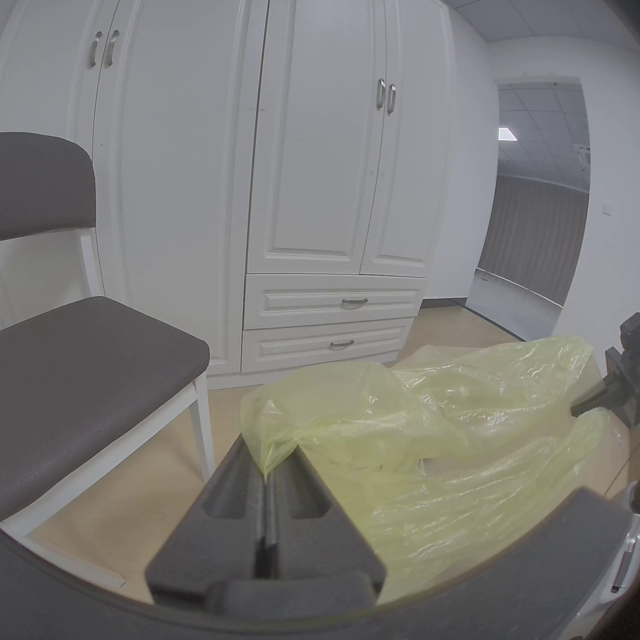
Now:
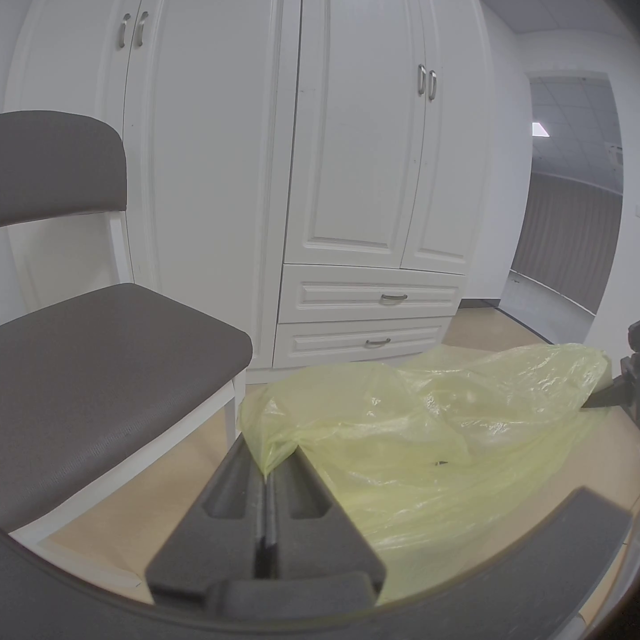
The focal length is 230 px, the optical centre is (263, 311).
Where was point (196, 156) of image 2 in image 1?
[162, 174]
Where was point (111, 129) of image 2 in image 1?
[82, 150]
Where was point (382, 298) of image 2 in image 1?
[343, 302]
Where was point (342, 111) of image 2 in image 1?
[301, 128]
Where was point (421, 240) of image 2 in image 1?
[380, 247]
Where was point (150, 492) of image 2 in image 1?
[129, 496]
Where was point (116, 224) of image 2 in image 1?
[87, 240]
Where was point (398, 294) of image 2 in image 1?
[359, 299]
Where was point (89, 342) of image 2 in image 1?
[65, 354]
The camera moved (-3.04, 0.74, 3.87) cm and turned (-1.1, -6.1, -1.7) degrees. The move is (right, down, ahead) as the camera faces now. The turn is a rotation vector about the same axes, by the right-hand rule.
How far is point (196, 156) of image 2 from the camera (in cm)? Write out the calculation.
In image 1: (162, 174)
Lens distortion: too large to triangulate
Depth ≈ 45.4 cm
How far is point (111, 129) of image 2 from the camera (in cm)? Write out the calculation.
In image 1: (82, 150)
Lens distortion: too large to triangulate
Depth ≈ 33.8 cm
